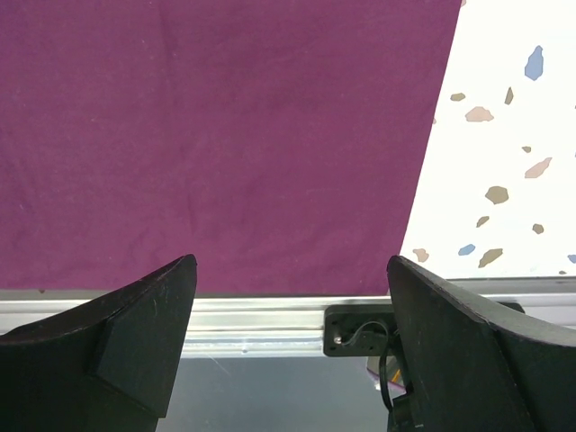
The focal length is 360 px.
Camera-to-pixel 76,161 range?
10.3 in
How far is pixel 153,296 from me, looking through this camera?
4.0 in
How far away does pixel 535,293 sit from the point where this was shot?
13.6 in
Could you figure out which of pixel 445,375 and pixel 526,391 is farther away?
pixel 445,375
